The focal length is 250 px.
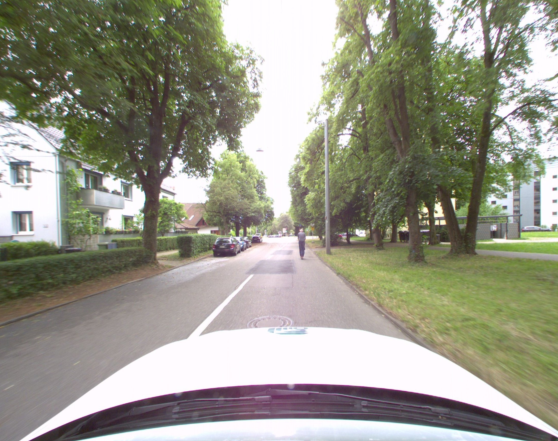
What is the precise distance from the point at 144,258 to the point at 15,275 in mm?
5210

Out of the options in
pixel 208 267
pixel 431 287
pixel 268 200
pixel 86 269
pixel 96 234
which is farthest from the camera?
pixel 268 200

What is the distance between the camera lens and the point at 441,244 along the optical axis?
21590 millimetres

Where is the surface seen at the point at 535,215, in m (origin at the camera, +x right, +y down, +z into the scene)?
(61.46, -1.15, 58.30)

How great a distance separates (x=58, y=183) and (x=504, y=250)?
28.0m

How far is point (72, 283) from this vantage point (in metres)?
7.46

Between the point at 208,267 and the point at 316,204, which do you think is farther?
the point at 316,204

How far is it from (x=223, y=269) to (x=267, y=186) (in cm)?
4197

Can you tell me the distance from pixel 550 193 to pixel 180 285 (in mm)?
84100

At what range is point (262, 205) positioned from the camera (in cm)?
3779

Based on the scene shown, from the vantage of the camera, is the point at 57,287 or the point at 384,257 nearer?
the point at 57,287

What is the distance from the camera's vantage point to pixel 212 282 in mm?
8294

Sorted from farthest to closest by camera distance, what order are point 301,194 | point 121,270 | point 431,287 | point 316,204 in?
point 301,194, point 316,204, point 121,270, point 431,287

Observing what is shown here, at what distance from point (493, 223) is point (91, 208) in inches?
1665

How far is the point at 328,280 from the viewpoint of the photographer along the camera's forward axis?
8.10 meters

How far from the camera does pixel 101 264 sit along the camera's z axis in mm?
8793

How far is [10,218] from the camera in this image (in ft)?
49.5

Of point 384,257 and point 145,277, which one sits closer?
point 145,277

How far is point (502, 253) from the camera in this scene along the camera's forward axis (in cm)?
1357

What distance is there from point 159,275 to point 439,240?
28.1m

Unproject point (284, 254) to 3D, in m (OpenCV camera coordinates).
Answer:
(0.44, 2.67, 19.74)

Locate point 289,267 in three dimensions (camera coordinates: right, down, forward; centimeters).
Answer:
(50, 218, 1145)

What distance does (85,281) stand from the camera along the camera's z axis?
7.89 m
